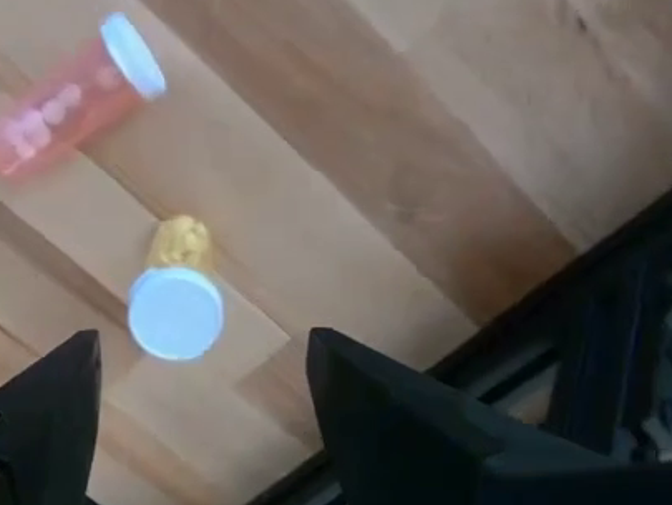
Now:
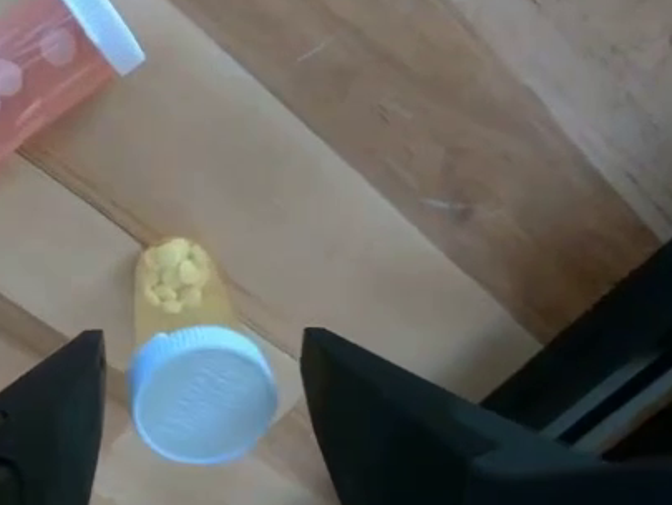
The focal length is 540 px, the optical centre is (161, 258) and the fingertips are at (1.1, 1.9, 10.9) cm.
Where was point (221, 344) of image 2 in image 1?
[186, 276]
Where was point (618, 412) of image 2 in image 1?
[528, 386]
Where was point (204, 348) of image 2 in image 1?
[175, 277]
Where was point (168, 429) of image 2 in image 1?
[148, 331]
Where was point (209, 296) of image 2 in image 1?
[205, 261]
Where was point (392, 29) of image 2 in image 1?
[355, 75]
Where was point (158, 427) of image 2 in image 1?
[144, 328]
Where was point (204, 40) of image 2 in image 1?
[214, 77]
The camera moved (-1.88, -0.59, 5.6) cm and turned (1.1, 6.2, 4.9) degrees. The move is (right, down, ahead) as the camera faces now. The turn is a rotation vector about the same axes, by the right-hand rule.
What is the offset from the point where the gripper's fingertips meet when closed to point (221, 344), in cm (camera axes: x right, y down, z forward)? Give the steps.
Match in image 1: (186, 276)
Lens distortion: small
With the camera's turn undone = (186, 276) rotated by (-1.1, -6.2, -4.9) degrees = (129, 287)
Shift in x = 129 - 221 = -92 px
Pixels from centre = 129 - 161 = -32 px
Depth = (focal length × move right - pixels from centre × move ahead) / shift = (540 × (-1.88) - (-32) × 5.6) / (-92) = (-1015.2 - (-179.2)) / (-92) = -836 / (-92) = 9.1 cm
Right of the camera = (x - centre x) × depth / focal length = (221 - 161) × 9.1 / 540 = 1.0 cm
Down from the camera = (y - centre y) × depth / focal length = (344 - 258) × 9.1 / 540 = 1.4 cm
From the fingertips = (right, down, depth) - fingertips = (1.0, 1.4, 9.1) - (1.1, 1.9, 10.9) = (-0.1, -0.5, -1.8) cm
Between the fingers? yes
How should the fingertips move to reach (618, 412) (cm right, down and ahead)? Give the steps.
Match in image 1: (528, 386)
Lens distortion: small
With the camera's turn undone = (528, 386) rotated by (-1.1, -6.2, -4.9) degrees = (459, 361)
Shift in x = 459 - 618 = -159 px
Pixels from centre = 459 - 161 = 298 px
Depth = (focal length × move right - pixels from centre × move ahead) / shift = (540 × (-1.88) - 298 × 5.6) / (-159) = (-1015.2 - 1668.8) / (-159) = -2684 / (-159) = 16.9 cm
Right of the camera ≈ 14.5 cm
Down from the camera ≈ 4.9 cm
From the fingertips = (right, down, depth) - fingertips = (14.5, 4.9, 16.9) - (1.1, 1.9, 10.9) = (13.4, 3.0, 6.0) cm
Between the fingers? no
